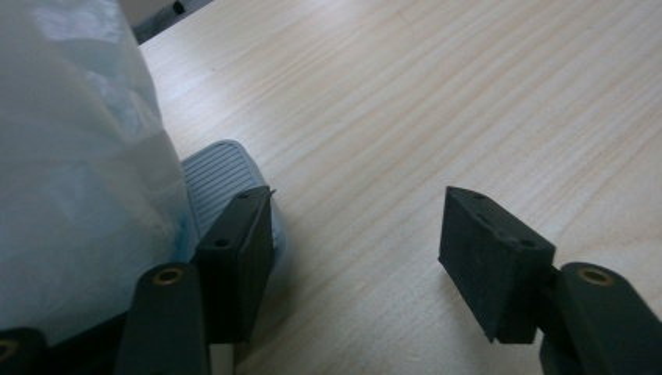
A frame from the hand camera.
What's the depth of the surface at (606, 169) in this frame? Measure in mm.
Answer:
128
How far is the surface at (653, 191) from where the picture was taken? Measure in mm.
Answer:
119
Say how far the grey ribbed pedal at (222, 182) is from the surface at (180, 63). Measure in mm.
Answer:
164
